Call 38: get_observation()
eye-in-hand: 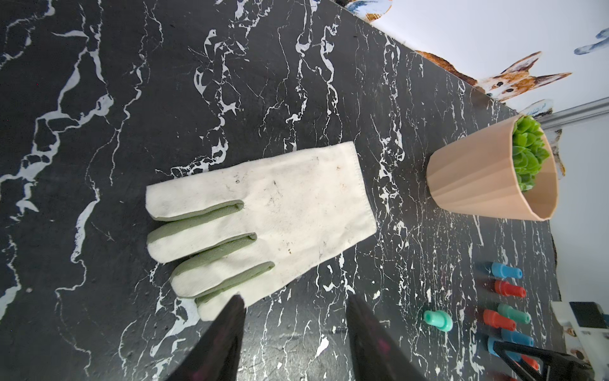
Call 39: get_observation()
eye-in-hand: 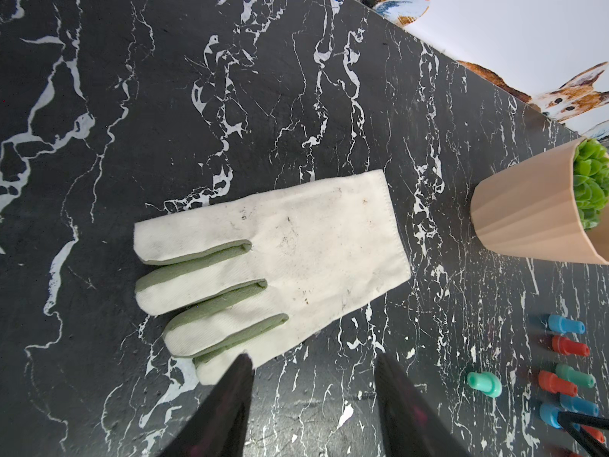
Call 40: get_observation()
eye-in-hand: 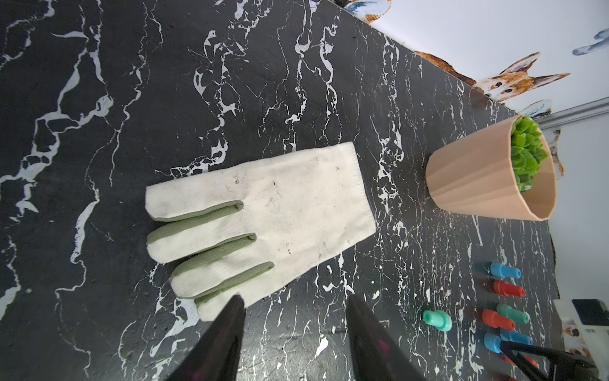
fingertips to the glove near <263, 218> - 14.5 cm
